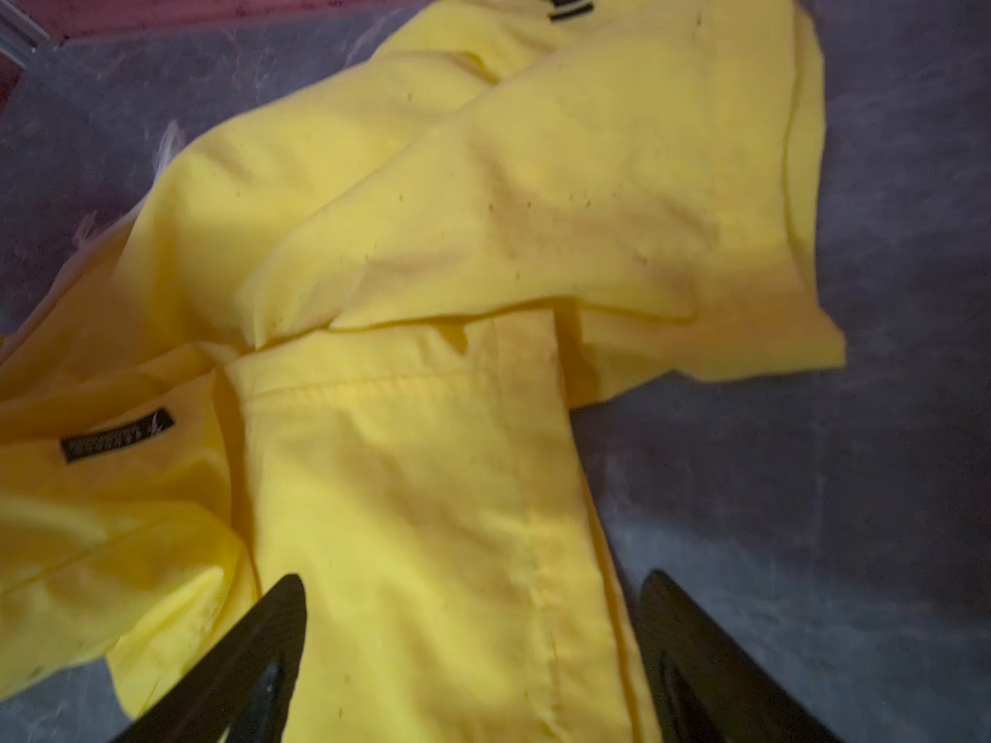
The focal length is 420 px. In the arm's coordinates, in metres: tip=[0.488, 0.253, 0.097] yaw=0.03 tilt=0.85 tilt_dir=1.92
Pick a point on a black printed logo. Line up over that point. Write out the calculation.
Black printed logo: pixel (99, 442)
Where the gripper would land: (523, 564)
Offset right in the image ≈ -0.173 m
Offset up in the image ≈ 0.046 m
Image right, in the arm's axes = (cos(yaw), sin(yaw)) = (cos(0.03), sin(0.03)) = (1.000, 0.030)
Image up, in the arm's axes = (-sin(yaw), cos(yaw)) = (-0.030, 1.000)
Move = offset right * image right + offset up * image up = -0.173 * (1.000, 0.030) + 0.046 * (-0.030, 1.000) = (-0.174, 0.041) m
New position = tip + move = (0.488, 0.253) + (-0.174, 0.041) = (0.314, 0.294) m
Length of the move = sqrt((-0.174)^2 + 0.041^2) = 0.179 m
Lined up already (within 0.02 m)? 0.179 >= 0.02, so no
